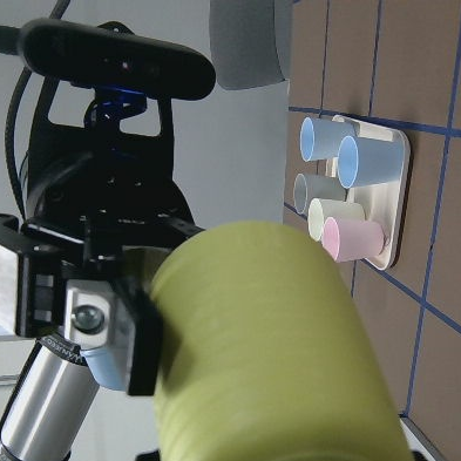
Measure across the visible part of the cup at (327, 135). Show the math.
Actual size: about 6.5 cm
Endpoints: (327, 120), (327, 157)
Size in the image = 157 - 120 = 37 px
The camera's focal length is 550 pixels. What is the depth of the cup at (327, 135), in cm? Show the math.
Distance = focal length * actual size / size in the image = 550 * 6.5 / 37 = 96.6 cm
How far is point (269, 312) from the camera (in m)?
0.139
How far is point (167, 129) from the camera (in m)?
0.261
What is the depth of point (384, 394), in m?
0.129
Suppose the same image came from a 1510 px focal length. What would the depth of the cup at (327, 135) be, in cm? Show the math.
Distance = focal length * actual size / size in the image = 1510 * 6.5 / 37 = 265.3 cm
